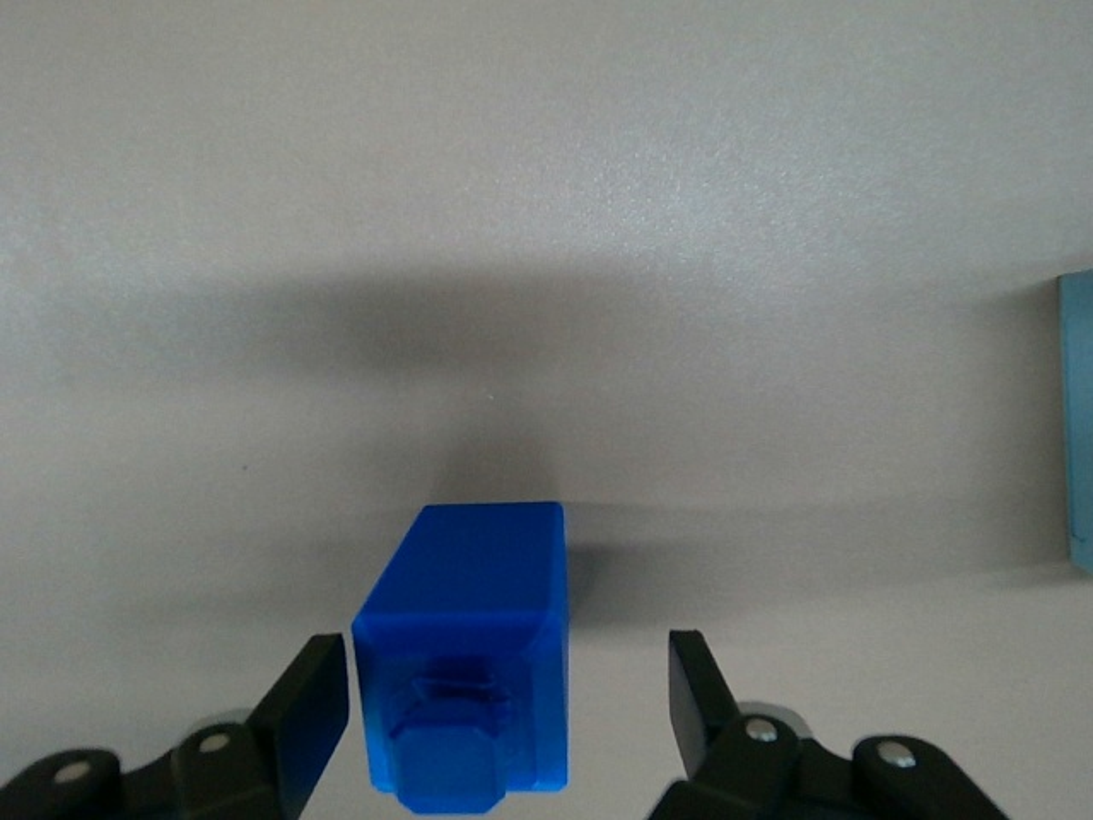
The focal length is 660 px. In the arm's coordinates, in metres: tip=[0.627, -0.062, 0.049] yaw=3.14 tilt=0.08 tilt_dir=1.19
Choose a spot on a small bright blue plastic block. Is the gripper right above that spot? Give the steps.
Small bright blue plastic block: at (465, 646)
Spot straight below the gripper: (512, 637)
Offset right in the image ≈ -0.008 m
Offset up in the image ≈ 0.006 m
Image right, in the arm's axes = (cos(yaw), sin(yaw)) = (cos(3.14), sin(3.14)) = (-1.000, 0.002)
Image up, in the arm's axes = (-sin(yaw), cos(yaw)) = (-0.002, -1.000)
Move = offset right × image right + offset up × image up = -0.008 × (-1.000, 0.002) + 0.006 × (-0.002, -1.000) = (0.008, -0.006) m
New position = tip + move = (0.627, -0.062) + (0.008, -0.006) = (0.635, -0.068) m
Distance to move = √(0.008² + (-0.006)²) = 0.010 m
Lined up (within 0.02 m)? 0.010 < 0.02, so yes
